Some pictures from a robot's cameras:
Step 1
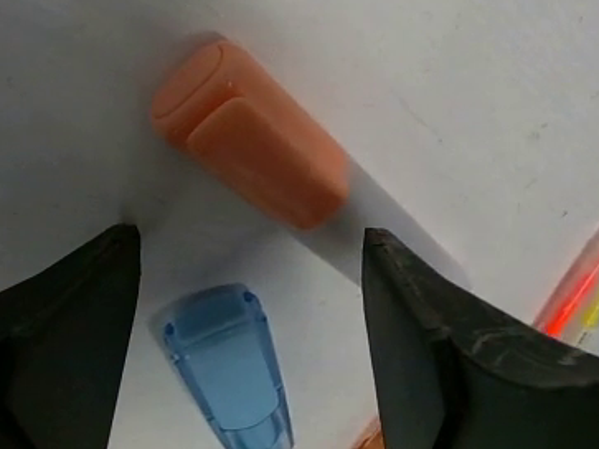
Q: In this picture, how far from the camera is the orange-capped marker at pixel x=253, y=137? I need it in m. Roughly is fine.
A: approx. 0.12m
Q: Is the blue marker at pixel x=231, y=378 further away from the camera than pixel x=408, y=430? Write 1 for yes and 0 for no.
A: 1
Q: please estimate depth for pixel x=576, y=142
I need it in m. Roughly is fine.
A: approx. 0.19m
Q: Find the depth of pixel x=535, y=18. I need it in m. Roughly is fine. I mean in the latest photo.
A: approx. 0.15m
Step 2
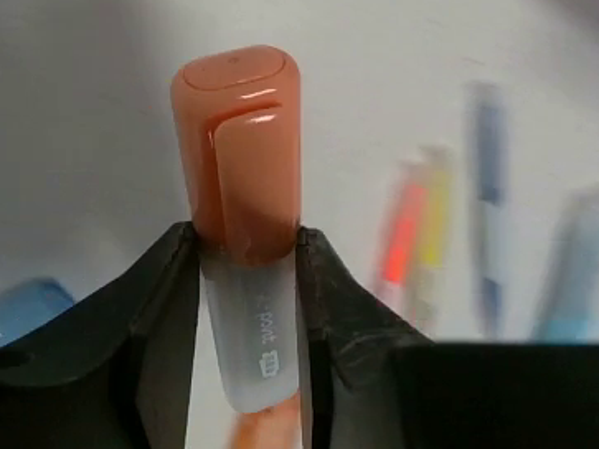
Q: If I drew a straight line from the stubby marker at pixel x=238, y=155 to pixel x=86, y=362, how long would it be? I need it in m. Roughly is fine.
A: approx. 0.05m
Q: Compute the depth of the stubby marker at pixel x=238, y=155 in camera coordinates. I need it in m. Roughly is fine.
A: approx. 0.12m
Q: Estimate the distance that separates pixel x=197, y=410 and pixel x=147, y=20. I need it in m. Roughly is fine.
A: approx. 0.18m
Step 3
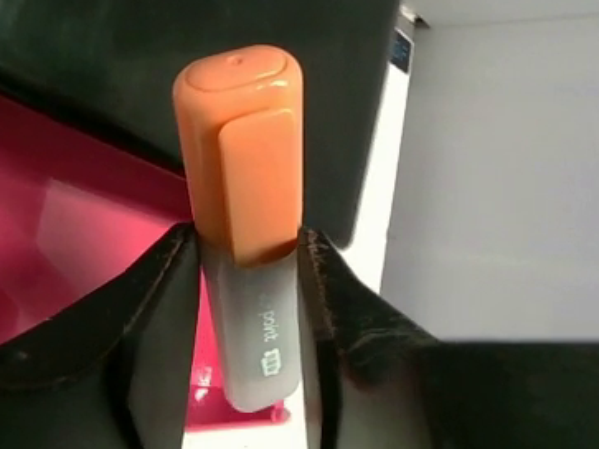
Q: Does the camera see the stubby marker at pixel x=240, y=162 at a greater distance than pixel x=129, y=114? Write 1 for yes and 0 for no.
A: 0
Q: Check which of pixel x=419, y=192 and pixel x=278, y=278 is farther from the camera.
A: pixel x=419, y=192
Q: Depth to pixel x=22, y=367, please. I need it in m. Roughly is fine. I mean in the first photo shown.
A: approx. 0.08m
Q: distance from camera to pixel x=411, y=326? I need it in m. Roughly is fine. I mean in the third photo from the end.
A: approx. 0.09m
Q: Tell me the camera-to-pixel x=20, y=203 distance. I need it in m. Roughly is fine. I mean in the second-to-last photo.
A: approx. 0.19m
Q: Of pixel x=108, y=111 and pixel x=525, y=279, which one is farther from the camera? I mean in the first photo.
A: pixel x=525, y=279
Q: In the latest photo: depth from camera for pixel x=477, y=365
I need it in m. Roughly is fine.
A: approx. 0.03m
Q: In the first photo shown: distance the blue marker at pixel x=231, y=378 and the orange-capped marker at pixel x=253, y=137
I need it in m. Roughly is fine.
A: approx. 0.08m
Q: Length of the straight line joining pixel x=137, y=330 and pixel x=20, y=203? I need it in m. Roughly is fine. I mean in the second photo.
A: approx. 0.13m
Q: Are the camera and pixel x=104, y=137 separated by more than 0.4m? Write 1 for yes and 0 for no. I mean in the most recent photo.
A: 0
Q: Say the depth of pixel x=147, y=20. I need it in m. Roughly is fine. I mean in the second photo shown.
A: approx. 0.18m
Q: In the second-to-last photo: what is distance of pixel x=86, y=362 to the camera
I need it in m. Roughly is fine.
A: approx. 0.07m
